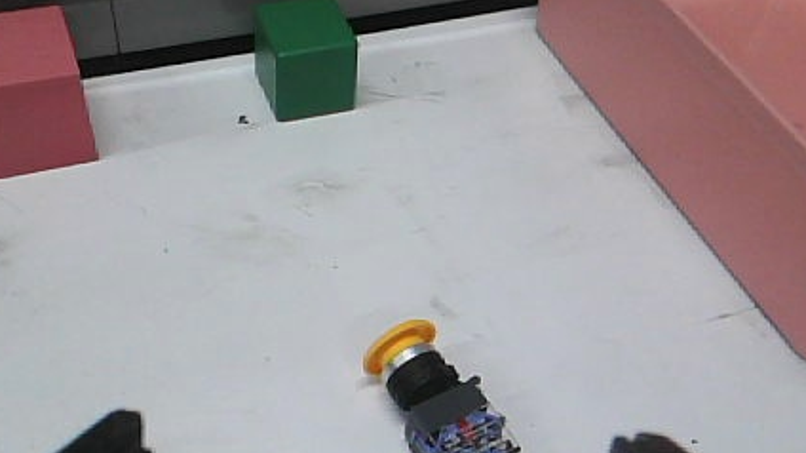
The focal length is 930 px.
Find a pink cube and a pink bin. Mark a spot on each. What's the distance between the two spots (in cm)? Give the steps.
Pink cube: at (12, 63), depth ≈ 46.5 cm
Pink bin: at (786, 29), depth ≈ 64.7 cm
Offset across the image ≈ 46.3 cm
Depth offset = 64.7 − 46.5 = 18.2 cm
Straight-line distance = √(offset across the image² + depth offset²) = √(46.3² + 18.2²) = 49.7 cm
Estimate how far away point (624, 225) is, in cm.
51.7
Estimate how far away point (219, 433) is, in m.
0.41
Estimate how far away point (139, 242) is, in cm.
48.0
